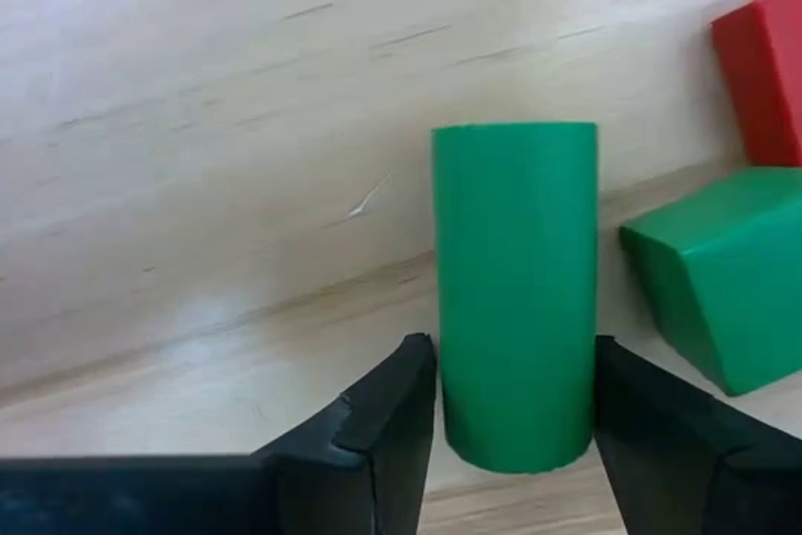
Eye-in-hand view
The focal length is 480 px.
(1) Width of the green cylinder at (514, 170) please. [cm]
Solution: 2.8 centimeters.
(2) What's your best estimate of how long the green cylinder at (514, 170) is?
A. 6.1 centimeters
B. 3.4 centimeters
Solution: A.
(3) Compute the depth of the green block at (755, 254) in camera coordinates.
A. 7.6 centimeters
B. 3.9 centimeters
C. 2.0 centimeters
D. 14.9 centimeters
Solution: A.
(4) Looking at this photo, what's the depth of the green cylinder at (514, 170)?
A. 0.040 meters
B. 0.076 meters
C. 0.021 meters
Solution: B.
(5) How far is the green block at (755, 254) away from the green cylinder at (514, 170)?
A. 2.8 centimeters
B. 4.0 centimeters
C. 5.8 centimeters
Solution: B.
